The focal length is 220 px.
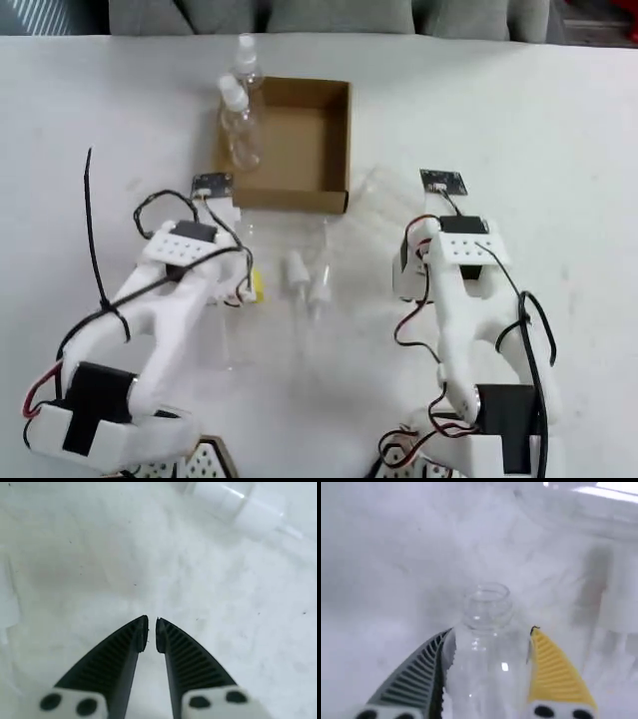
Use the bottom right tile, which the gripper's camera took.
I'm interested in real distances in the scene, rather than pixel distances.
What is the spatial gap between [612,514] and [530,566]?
4.6 centimetres

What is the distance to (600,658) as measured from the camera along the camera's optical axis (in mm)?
140

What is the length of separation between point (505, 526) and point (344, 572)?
0.086m

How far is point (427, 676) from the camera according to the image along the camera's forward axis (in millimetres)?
107

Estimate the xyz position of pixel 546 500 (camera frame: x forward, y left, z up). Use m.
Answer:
(0.106, -0.032, 0.048)

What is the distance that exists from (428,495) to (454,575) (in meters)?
0.039

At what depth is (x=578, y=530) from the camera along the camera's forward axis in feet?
0.368

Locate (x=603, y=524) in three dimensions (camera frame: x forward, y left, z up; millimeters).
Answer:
(111, -61, 38)

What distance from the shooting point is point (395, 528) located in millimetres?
109

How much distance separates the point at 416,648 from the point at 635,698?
0.499ft

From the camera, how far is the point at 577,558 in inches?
4.61

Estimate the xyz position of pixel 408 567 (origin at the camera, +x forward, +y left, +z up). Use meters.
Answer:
(0.116, 0.037, 0.018)

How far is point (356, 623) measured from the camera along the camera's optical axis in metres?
0.127

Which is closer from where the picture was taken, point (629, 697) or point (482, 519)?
point (482, 519)

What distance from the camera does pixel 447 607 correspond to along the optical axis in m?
0.125

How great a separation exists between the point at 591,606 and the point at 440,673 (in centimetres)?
9.1

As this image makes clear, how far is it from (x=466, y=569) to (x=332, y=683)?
0.113 m

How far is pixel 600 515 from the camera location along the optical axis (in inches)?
4.32

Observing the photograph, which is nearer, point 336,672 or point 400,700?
point 400,700

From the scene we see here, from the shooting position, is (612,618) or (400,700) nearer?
(400,700)

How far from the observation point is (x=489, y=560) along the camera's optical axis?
116 mm
